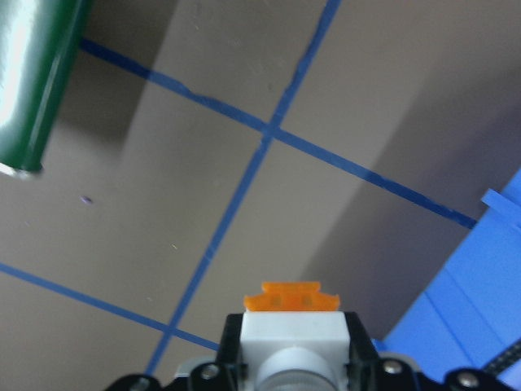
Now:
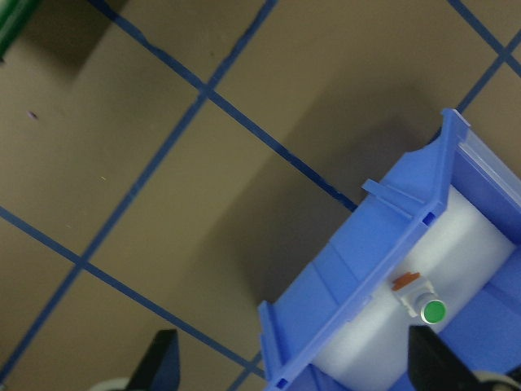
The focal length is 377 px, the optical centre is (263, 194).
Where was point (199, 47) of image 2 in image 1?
[253, 82]
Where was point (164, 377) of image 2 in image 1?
on the gripper
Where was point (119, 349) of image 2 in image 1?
out of view
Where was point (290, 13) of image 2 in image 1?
[359, 8]
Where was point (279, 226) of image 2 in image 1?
[382, 260]
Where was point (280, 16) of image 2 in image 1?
[347, 16]
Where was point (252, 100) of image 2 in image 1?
[328, 128]
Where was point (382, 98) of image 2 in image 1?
[496, 87]
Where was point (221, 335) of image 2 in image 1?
hidden
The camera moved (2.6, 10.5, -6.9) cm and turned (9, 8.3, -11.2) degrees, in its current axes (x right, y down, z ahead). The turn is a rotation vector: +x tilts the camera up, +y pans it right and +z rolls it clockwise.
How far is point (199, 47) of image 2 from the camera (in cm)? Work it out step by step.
In image 1: (253, 82)
Lens distortion: small
Without the rotation = (253, 82) rotated by (-9, -8.3, 11.2) degrees = (215, 138)
Parallax in y = 138 - 47 = 91 px
Pixels from centre = 138 - 194 = -56 px
Depth = (focal length * move down - pixels from centre * move ahead) / parallax = (377 * 10.5 - (-56) * (-6.9)) / 91 = (3958.5 - 386.4) / 91 = 3572.1 / 91 = 39.3 cm
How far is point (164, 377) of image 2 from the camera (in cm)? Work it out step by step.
In image 1: it moves with the camera, so can't triangulate
Depth ~ 12.4 cm
